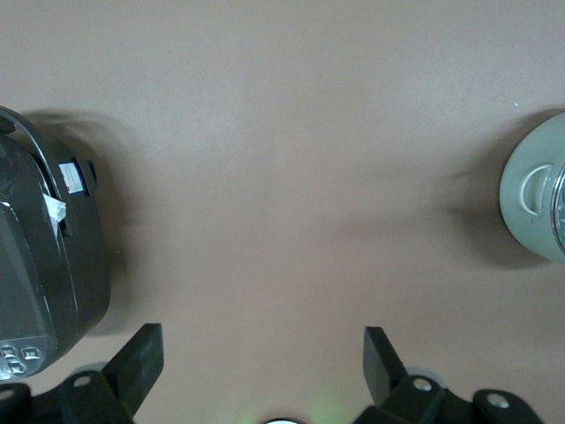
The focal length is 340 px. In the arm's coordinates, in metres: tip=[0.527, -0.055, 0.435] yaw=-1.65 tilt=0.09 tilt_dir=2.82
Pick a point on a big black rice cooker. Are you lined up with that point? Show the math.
Big black rice cooker: at (53, 265)
Where the gripper would land: (285, 206)
Error right in the image: about -0.306 m
Error up in the image: about -0.049 m
Image right, in the arm's axes = (cos(yaw), sin(yaw)) = (cos(-1.65), sin(-1.65)) = (-0.079, -0.997)
Image up, in the arm's axes = (-sin(yaw), cos(yaw)) = (0.997, -0.079)
Move = error right * image right + error up * image up = -0.306 * (-0.079, -0.997) + (-0.049) * (0.997, -0.079) = (-0.025, 0.309) m
Goal = tip + move = (0.527, -0.055) + (-0.025, 0.309) = (0.502, 0.254) m
Length of the move = sqrt((-0.025)^2 + 0.309^2) = 0.310 m
Lined up (within 0.02 m)? 0.310 >= 0.02, so no
